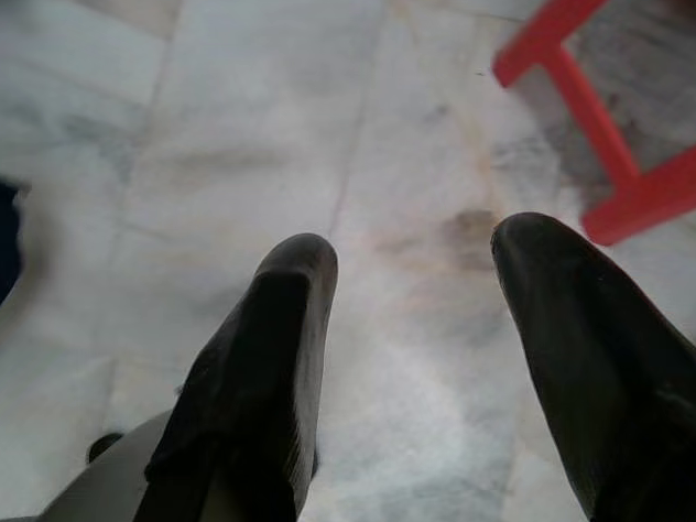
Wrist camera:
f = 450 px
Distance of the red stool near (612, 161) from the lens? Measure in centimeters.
about 58.4 cm
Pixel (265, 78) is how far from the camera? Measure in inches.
about 26.8 in
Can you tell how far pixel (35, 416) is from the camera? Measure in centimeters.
about 64.7 cm
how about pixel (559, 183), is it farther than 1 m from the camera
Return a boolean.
false
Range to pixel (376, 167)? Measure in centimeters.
about 67.4 cm
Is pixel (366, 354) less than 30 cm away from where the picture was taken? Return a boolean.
false
